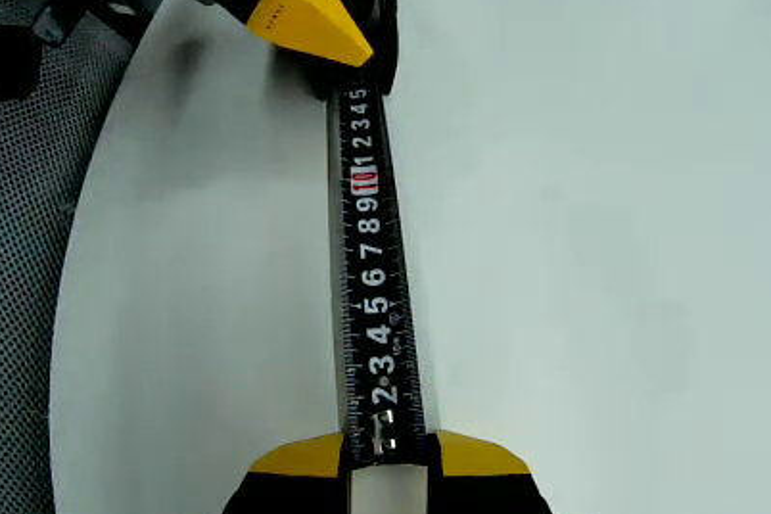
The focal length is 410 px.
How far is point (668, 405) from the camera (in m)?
0.12
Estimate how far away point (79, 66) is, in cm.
20.3
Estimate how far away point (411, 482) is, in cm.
12.0
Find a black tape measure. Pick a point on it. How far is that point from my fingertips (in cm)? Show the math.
Where the fingertips would meet: at (403, 416), depth: about 12.5 cm
Black tape measure: at (378, 334), depth: about 11.9 cm
Forward = object depth - fingertip depth = 11.9 - 12.5 = -0.6 cm
Right of the fingertips: about -0.8 cm
Down from the fingertips: about -3.1 cm
Total distance = sqrt(forward^2 + right^2 + down^2) = sqrt((-0.6)^2 + (-0.8)^2 + (-3.1)^2) = 3.3 cm
